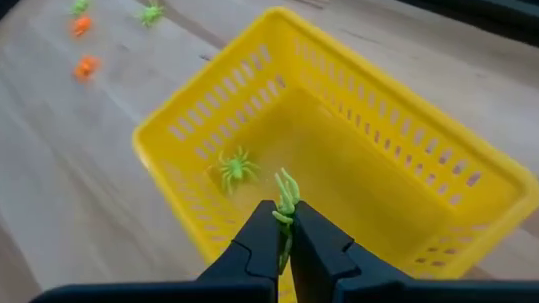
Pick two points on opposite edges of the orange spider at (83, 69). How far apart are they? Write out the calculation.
Real size ≈ 2.7 cm
Endpoints: (77, 78), (95, 57)
Apparent size = √((95 - 77)² + (78 - 57)²) = 28 px
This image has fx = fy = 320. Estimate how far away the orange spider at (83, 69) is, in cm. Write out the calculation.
Depth = focal length × real size / apparent size = 320 × 2.7 / 28 = 30.9 cm
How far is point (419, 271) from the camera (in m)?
0.14
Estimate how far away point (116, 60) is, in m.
0.30
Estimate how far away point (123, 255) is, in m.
0.22
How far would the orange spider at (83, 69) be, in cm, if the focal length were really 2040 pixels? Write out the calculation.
Depth = focal length × real size / apparent size = 2040 × 2.7 / 28 = 196.7 cm
